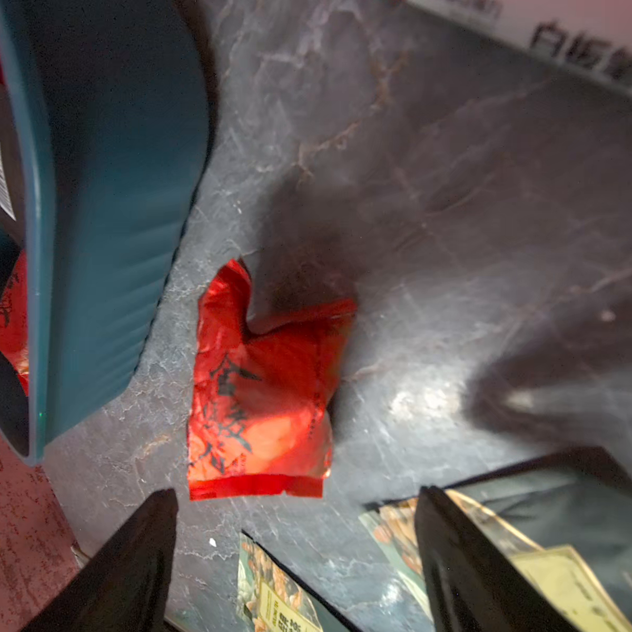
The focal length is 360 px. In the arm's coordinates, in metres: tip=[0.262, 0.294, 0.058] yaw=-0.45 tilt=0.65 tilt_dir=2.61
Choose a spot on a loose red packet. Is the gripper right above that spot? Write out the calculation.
Loose red packet: at (263, 393)
Where the gripper would land: (372, 415)
Offset right in the image ≈ -0.017 m
Offset up in the image ≈ 0.024 m
Image right, in the arm's axes = (cos(yaw), sin(yaw)) = (cos(-0.45), sin(-0.45)) = (0.900, -0.435)
Image up, in the arm's axes = (-sin(yaw), cos(yaw)) = (0.435, 0.900)
Move = offset right × image right + offset up × image up = -0.017 × (0.900, -0.435) + 0.024 × (0.435, 0.900) = (-0.005, 0.029) m
Goal = tip + move = (0.262, 0.294) + (-0.005, 0.029) = (0.257, 0.323) m
Length of the move = √((-0.005)² + 0.029²) = 0.029 m
Lined up (within 0.02 m)? 0.029 ≥ 0.02, so no
